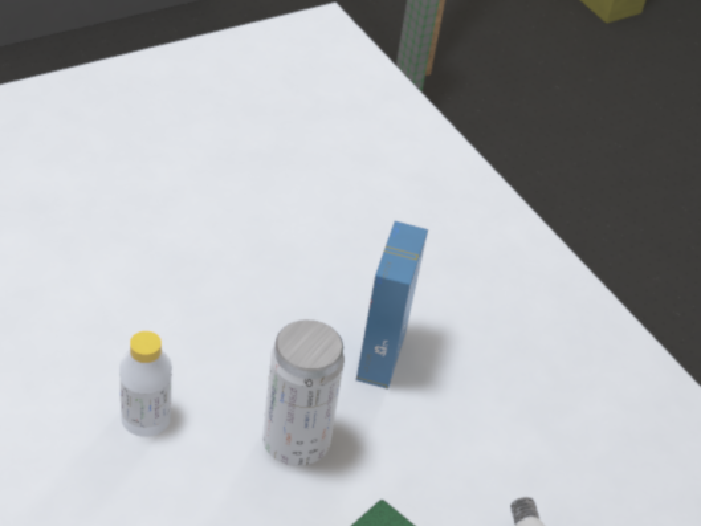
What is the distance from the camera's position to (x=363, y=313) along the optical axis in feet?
4.71

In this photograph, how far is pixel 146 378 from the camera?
4.022 ft

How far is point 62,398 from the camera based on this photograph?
1307 mm

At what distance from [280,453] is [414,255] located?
0.781 ft

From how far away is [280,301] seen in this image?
1435mm

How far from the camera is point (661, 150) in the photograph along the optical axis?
281.8 centimetres

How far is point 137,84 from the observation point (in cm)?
167.4

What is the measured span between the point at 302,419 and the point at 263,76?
2.102 ft

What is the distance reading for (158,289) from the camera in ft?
4.68

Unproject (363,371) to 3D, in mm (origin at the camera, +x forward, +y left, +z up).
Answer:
(1352, -14, -115)

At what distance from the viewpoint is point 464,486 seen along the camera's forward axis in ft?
4.21

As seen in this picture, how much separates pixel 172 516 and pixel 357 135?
61.7 centimetres

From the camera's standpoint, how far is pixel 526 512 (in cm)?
122.8

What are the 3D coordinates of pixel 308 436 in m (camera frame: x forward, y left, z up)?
(1.240, 0.041, -0.169)

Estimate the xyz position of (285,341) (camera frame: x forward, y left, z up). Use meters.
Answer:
(1.193, 0.060, -0.073)

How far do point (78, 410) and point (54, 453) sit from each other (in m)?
0.06
